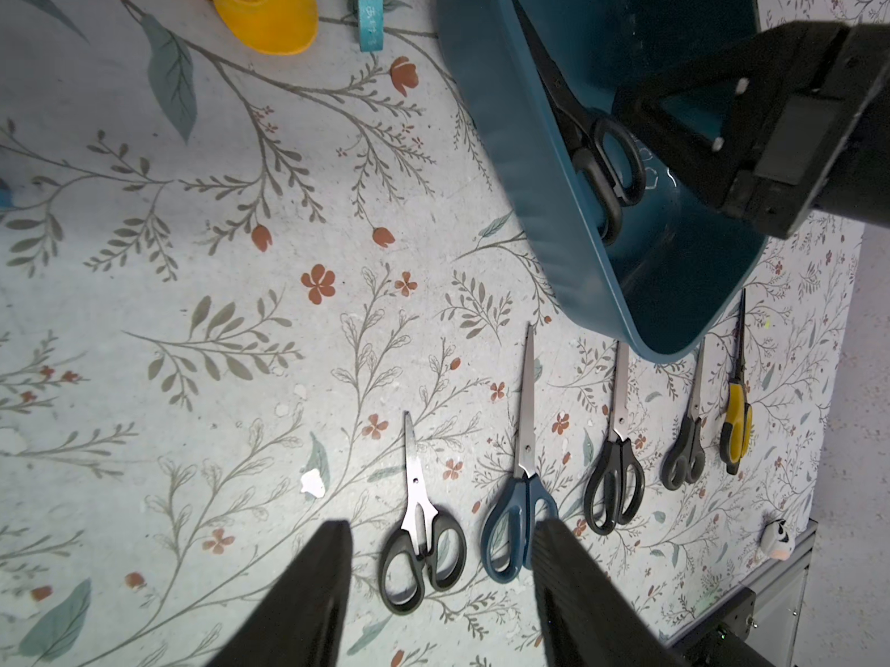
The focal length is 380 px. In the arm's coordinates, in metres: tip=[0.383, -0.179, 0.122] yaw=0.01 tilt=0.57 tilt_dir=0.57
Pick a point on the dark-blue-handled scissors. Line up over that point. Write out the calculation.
Dark-blue-handled scissors: at (521, 495)
Spot straight below the gripper: (345, 393)
Error right in the picture ≈ 0.109 m
Error up in the picture ≈ -0.085 m
Picture right, in the arm's axes = (cos(yaw), sin(yaw)) = (cos(0.01), sin(0.01)) = (1.000, 0.010)
Picture up, in the arm's axes = (-sin(yaw), cos(yaw)) = (-0.010, 1.000)
Move = error right * picture right + error up * picture up = 0.109 * (1.000, 0.010) + (-0.085) * (-0.010, 1.000) = (0.110, -0.084) m
New position = tip + move = (0.383, -0.179) + (0.110, -0.084) = (0.493, -0.263) m
Distance to move = sqrt(0.110^2 + (-0.084)^2) = 0.138 m
Already lined up (within 0.02 m)? 0.138 >= 0.02, so no
